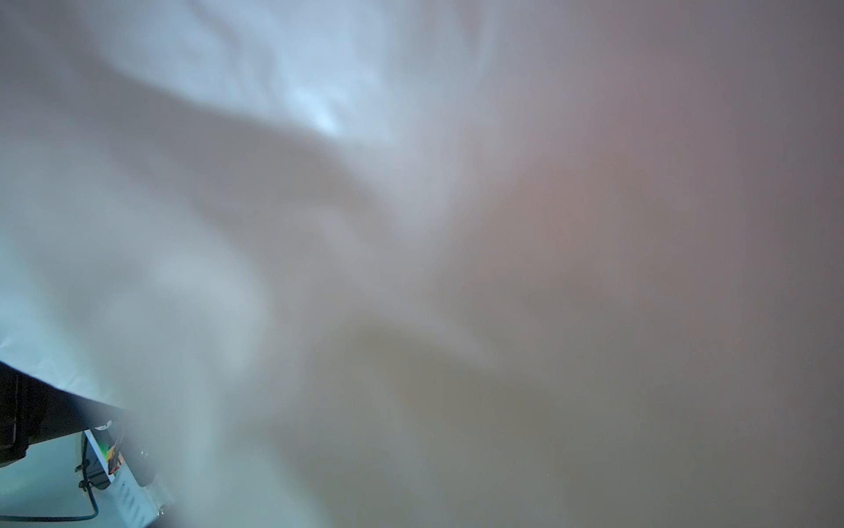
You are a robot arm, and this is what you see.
Is the plastic bag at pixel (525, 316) at a distance of less than 6 centimeters from the tips of the gripper fingers? Answer: no
